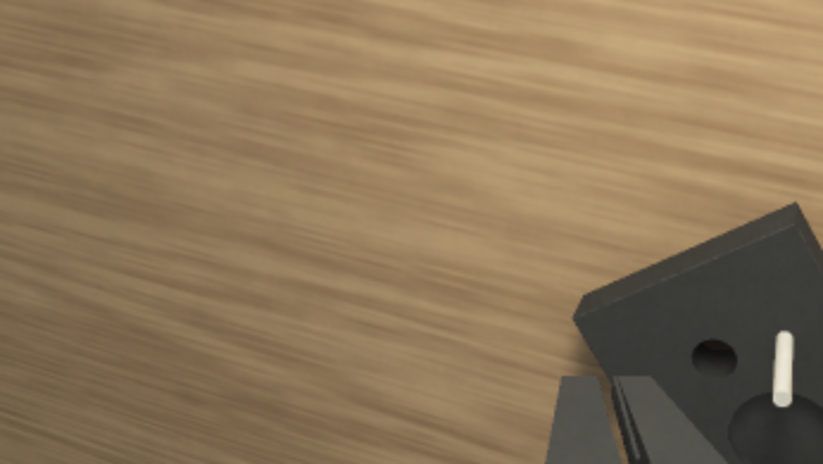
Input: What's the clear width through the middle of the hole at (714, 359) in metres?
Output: 0.015
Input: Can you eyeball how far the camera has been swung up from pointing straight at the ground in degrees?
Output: 31
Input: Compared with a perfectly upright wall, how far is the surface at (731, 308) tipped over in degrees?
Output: 90
